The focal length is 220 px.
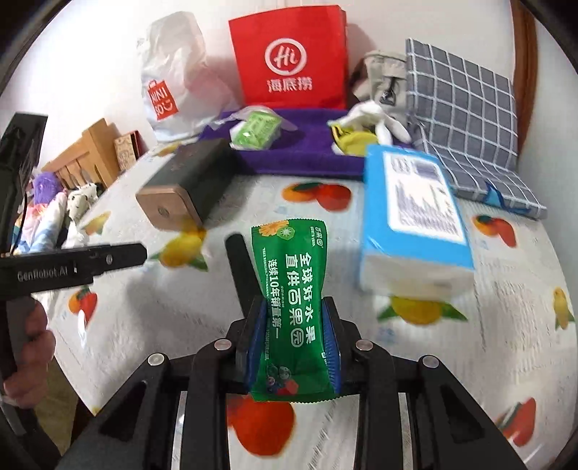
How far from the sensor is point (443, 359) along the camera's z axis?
0.127 m

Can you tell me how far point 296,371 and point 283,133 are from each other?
392mm

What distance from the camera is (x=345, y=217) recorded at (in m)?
0.234

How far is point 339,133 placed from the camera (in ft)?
0.972

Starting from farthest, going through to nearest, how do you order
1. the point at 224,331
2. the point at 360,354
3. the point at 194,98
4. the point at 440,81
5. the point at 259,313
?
1. the point at 194,98
2. the point at 440,81
3. the point at 224,331
4. the point at 259,313
5. the point at 360,354

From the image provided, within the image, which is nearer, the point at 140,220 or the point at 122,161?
the point at 140,220

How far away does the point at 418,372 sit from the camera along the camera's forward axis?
0.061 meters

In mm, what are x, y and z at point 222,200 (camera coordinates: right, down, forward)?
(-92, -59, 274)

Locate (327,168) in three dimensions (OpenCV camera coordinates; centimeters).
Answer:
(4.2, -9.7, 26.6)

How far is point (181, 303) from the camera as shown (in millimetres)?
182

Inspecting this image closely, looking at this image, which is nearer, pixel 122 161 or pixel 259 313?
pixel 259 313

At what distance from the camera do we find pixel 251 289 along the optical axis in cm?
18.7

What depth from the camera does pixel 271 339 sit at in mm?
108

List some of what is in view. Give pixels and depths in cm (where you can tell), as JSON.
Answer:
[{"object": "red paper bag", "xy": [289, 58], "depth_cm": 32.3}, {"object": "grey checked cushion", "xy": [466, 119]}, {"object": "white Miniso plastic bag", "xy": [173, 76], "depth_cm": 30.5}, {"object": "light green packet", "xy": [257, 130], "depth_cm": 30.5}, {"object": "green snack packet", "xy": [293, 300], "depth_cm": 11.9}, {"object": "fruit-print tablecloth", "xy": [152, 318], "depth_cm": 17.2}]

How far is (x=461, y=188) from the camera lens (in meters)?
0.223

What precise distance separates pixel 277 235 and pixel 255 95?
1.402 feet

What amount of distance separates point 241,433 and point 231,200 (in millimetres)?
252

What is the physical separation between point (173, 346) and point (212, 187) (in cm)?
18.1
